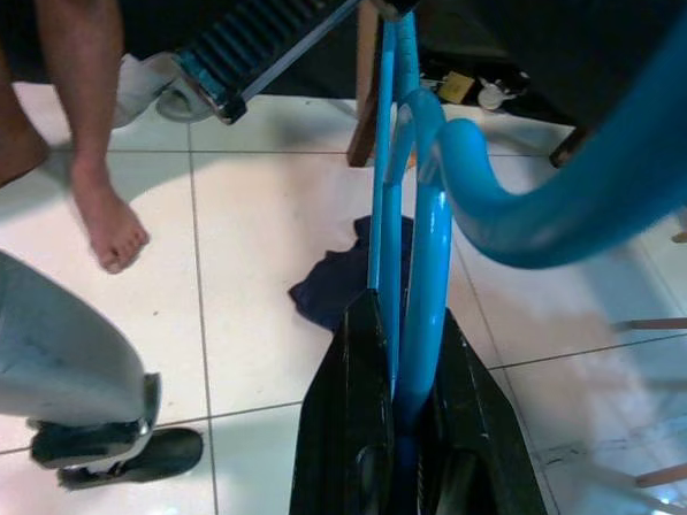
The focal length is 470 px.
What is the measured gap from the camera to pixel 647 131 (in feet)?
0.21

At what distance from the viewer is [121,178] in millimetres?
870

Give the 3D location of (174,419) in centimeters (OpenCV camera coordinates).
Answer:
(-25.5, 24.3, 70.2)

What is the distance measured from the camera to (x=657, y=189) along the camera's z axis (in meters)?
0.07

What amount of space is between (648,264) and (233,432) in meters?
0.99

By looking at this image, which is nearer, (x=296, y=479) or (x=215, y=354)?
(x=296, y=479)

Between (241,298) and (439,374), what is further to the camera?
(241,298)

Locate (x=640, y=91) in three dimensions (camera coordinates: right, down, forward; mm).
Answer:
(44, -25, 67)

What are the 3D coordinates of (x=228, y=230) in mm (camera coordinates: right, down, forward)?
(-218, -51, 874)

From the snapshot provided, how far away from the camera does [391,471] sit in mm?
67

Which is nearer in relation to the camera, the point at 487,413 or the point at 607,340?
the point at 487,413

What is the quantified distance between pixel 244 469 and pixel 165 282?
0.33 metres

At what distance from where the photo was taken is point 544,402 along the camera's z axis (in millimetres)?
871

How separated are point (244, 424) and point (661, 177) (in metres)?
0.74

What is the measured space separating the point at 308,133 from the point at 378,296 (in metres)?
0.99

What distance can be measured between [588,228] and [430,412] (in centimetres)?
3.8

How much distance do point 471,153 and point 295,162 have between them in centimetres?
93.1

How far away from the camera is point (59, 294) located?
30.8cm

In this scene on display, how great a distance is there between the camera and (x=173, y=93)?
95.1 centimetres

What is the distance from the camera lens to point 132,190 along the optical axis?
86.3 cm

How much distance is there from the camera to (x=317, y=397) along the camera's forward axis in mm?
75
